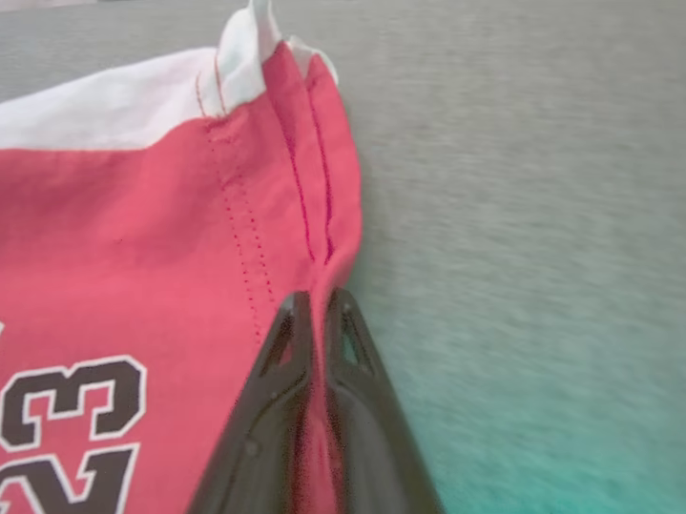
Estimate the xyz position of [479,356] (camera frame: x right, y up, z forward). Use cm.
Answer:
(2.7, -2.0, 9.7)

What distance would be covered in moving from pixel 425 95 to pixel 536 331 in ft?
0.254

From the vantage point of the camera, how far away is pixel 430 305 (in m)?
0.104

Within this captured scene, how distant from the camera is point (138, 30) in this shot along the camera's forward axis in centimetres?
19.3

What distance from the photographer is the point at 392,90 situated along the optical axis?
0.472ft

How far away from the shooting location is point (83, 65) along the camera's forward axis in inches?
7.12

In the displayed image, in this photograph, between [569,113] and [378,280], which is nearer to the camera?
[378,280]

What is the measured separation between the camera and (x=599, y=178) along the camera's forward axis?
4.64 inches

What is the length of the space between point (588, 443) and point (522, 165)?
0.222 feet

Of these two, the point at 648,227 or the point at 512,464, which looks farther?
the point at 648,227

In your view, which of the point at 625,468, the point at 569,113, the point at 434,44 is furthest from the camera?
the point at 434,44

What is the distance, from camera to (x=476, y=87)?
0.141 meters

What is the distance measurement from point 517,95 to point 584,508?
0.105 m

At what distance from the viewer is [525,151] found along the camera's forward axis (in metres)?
0.125

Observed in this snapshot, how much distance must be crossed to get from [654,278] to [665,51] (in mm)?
80

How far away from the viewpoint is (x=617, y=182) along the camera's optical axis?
0.117 meters

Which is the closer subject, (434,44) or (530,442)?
(530,442)

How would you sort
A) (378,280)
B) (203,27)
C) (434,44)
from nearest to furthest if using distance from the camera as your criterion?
1. (378,280)
2. (434,44)
3. (203,27)

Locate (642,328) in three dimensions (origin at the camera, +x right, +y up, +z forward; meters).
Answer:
(0.060, -0.014, 0.097)

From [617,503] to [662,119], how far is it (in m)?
0.098

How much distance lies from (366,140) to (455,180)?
0.091ft

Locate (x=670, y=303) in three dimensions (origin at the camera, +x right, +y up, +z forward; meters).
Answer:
(0.067, -0.010, 0.099)

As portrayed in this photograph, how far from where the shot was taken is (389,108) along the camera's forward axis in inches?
5.49
